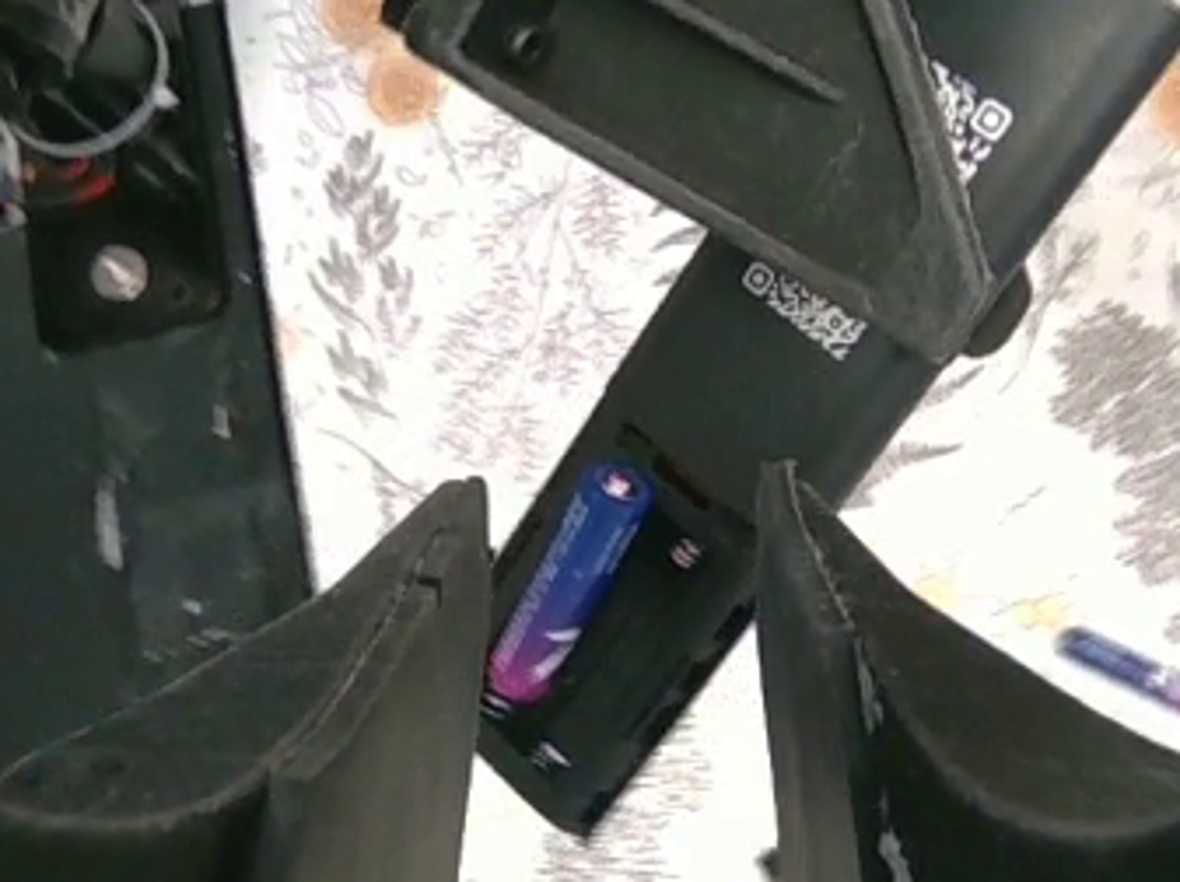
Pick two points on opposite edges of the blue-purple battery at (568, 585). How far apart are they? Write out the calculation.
Real size ≈ 4.2 cm
Edges: (509, 701), (629, 467)
Size in pixels = √((629 - 509)² + (701 - 467)²) = 263 px
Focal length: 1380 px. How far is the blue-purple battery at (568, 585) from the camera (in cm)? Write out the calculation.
Distance from the camera = focal length × real size / size in pixels = 1380 × 4.2 / 263 = 22.0 cm
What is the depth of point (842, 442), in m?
0.19
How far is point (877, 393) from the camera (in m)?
0.19
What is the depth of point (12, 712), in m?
0.46
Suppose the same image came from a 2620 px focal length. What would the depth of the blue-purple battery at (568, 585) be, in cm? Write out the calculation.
Distance from the camera = focal length × real size / size in pixels = 2620 × 4.2 / 263 = 41.8 cm
